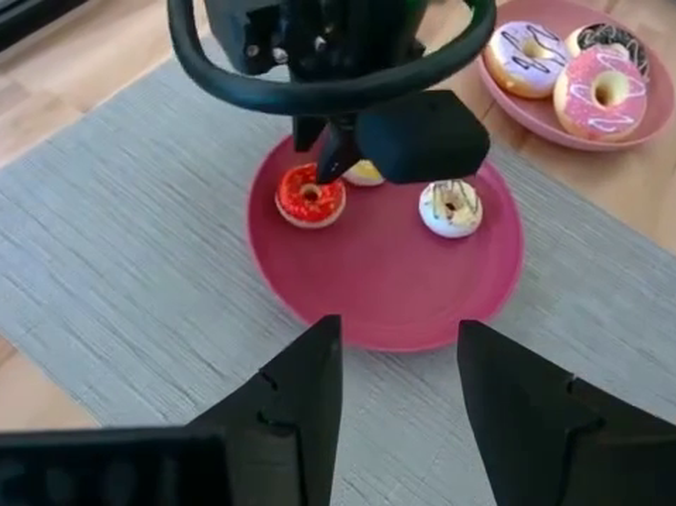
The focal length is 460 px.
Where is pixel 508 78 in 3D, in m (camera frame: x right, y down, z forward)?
(0.155, -0.159, 0.407)

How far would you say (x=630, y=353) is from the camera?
0.32 m

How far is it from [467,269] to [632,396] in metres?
0.15

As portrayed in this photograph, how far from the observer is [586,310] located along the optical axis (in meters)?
0.34

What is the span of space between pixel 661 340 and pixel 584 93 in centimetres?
21.2

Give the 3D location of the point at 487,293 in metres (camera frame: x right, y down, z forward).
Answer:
(0.108, 0.029, 0.323)

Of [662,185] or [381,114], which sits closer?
[381,114]

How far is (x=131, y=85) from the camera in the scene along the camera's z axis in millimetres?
391

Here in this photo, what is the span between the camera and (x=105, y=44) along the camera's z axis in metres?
0.41

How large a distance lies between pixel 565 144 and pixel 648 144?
10.5 cm

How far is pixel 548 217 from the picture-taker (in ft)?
1.22

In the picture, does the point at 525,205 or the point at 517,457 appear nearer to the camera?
the point at 517,457

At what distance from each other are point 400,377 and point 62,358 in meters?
0.21

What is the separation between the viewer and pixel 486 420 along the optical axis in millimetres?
88

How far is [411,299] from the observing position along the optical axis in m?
0.33

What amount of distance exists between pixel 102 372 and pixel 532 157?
0.37 meters

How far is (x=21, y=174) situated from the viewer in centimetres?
34.6

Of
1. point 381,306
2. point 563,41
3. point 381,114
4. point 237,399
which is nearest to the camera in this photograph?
point 237,399

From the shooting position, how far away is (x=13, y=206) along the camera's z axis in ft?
1.10

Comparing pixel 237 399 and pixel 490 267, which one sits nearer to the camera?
pixel 237 399

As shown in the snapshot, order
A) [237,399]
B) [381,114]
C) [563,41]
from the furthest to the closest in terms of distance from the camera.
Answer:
1. [563,41]
2. [381,114]
3. [237,399]

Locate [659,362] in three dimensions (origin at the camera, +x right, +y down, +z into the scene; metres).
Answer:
(0.240, 0.082, 0.322)

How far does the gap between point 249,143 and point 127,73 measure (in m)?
0.12
